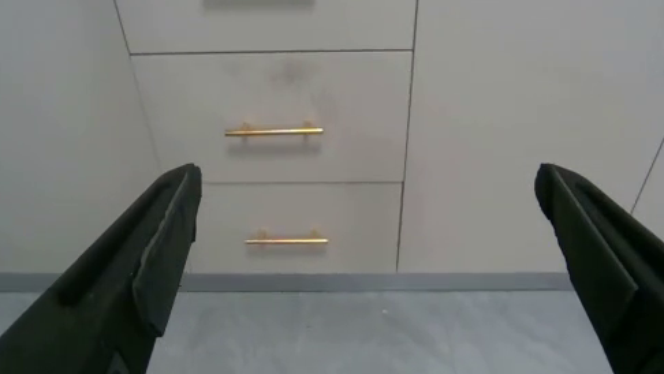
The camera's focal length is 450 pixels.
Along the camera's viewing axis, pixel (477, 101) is 67.9 cm out.
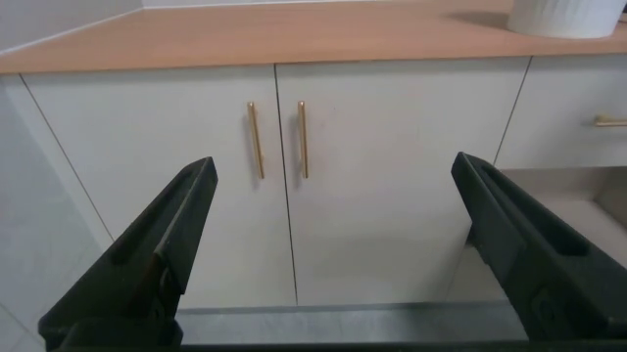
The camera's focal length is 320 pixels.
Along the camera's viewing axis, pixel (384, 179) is 63.6 cm out.
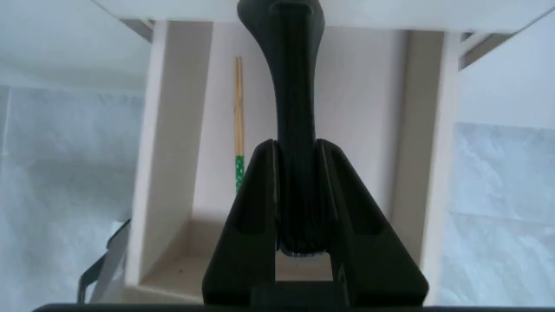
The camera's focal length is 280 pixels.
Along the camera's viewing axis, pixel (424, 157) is 35.0 cm out.
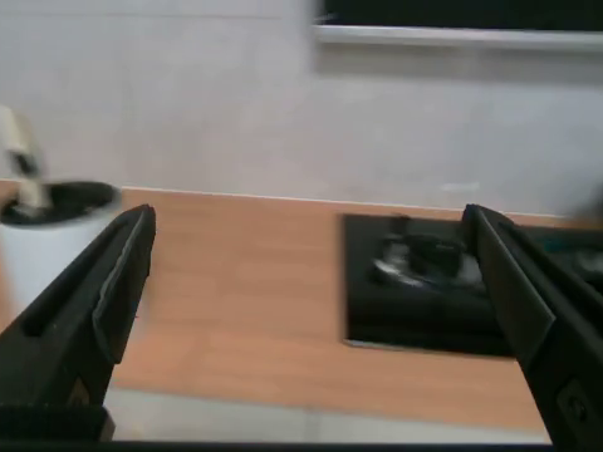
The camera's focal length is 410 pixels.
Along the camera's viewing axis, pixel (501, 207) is 96.3 cm out.
